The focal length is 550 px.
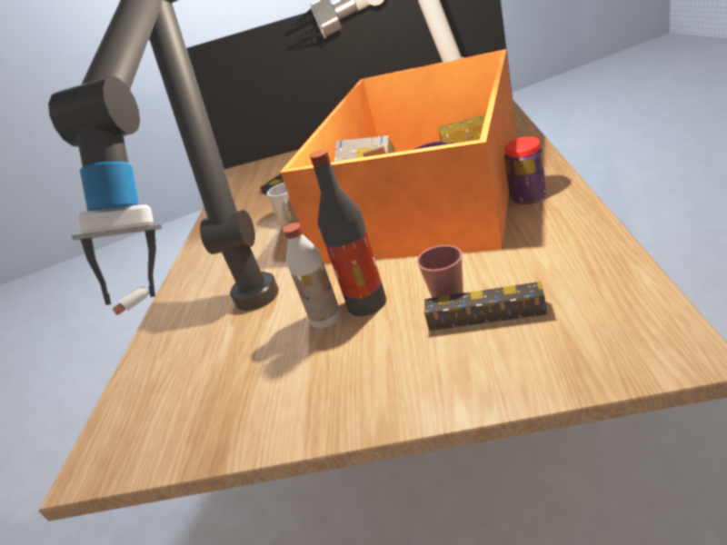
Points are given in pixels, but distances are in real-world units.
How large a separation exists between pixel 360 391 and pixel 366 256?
0.23 m

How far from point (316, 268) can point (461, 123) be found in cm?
72.3

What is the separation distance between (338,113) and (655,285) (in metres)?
0.83

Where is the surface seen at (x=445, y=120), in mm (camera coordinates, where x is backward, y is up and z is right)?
(-1546, 426, 230)

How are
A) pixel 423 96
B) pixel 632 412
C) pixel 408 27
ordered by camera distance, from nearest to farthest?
pixel 632 412, pixel 423 96, pixel 408 27

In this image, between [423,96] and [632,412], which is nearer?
[632,412]

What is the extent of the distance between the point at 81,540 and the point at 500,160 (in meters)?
1.69

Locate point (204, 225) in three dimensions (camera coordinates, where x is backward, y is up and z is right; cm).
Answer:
(-104.1, 8.8, -29.9)

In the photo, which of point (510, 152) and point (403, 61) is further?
point (403, 61)

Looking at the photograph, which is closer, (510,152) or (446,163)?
(446,163)

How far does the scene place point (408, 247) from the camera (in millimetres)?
1111

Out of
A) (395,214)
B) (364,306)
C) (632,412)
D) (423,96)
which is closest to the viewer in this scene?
(632,412)

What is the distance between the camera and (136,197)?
2.392ft

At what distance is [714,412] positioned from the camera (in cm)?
152.2

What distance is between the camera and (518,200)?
1.17 metres

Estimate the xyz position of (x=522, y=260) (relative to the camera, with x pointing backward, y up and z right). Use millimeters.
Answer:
(-1009, 22, 292)

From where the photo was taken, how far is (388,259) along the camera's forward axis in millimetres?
1136

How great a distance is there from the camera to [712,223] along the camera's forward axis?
7.283ft

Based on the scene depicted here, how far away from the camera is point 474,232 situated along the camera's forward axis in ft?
3.45

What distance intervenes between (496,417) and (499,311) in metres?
0.20

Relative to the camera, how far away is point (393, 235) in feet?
3.62

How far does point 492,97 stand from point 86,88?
75.9 centimetres

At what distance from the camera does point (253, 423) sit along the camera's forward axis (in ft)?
2.76
